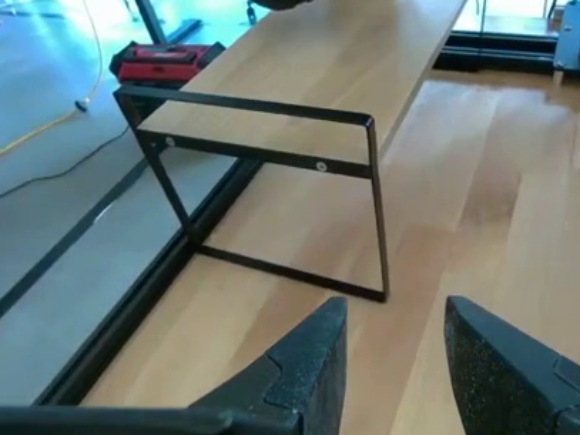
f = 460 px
| range to the point at x=167, y=39 | 3.139 metres. |
| which nearer the point at x=565, y=16 vs the point at x=238, y=52 | The point at x=238, y=52. |
| the point at x=2, y=278 distance from lens | 1.873 metres. |
